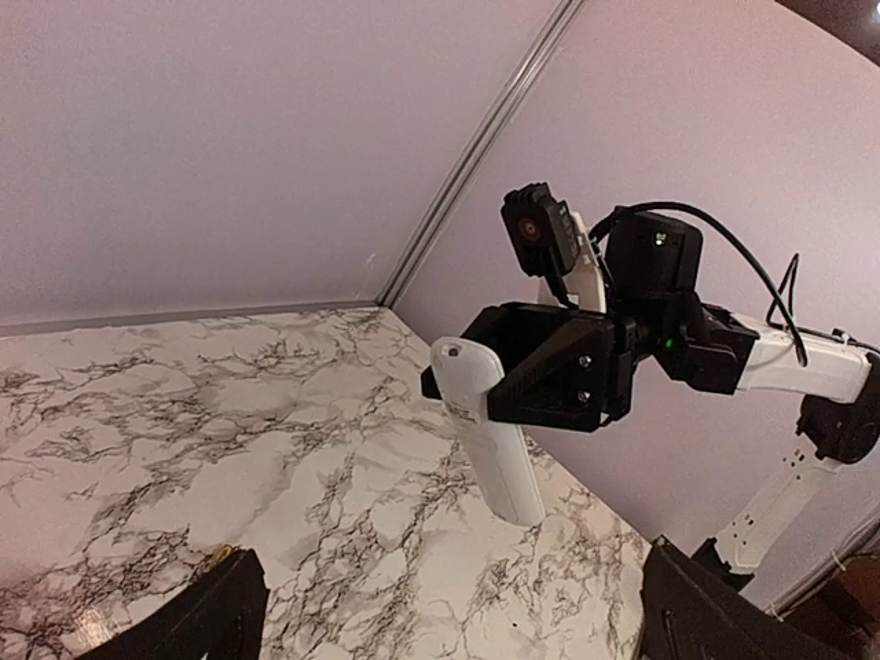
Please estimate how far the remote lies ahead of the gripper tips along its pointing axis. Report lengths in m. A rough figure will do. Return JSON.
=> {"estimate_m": 0.14}
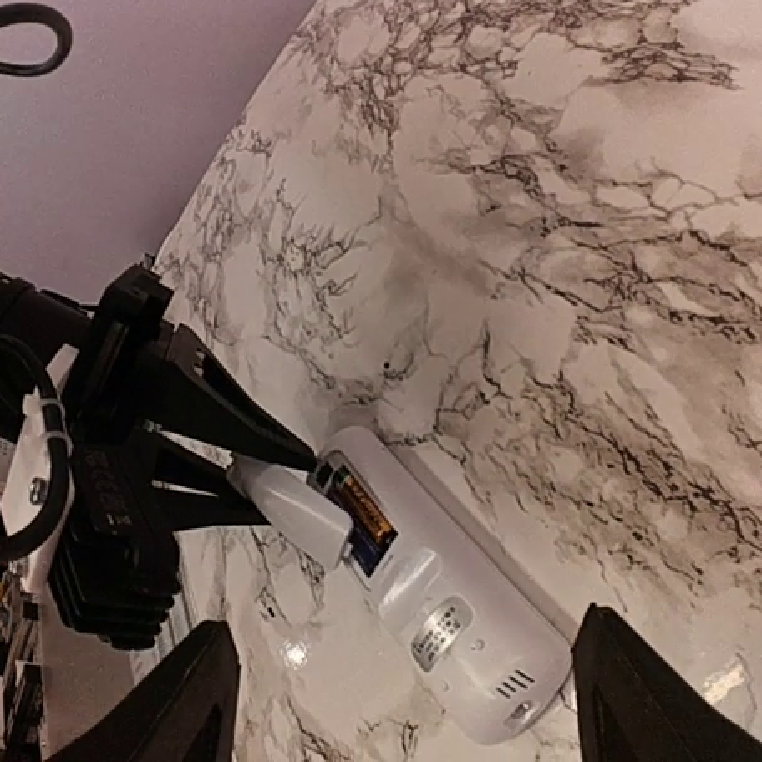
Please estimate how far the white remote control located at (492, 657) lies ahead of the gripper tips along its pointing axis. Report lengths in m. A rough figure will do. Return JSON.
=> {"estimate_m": 0.03}
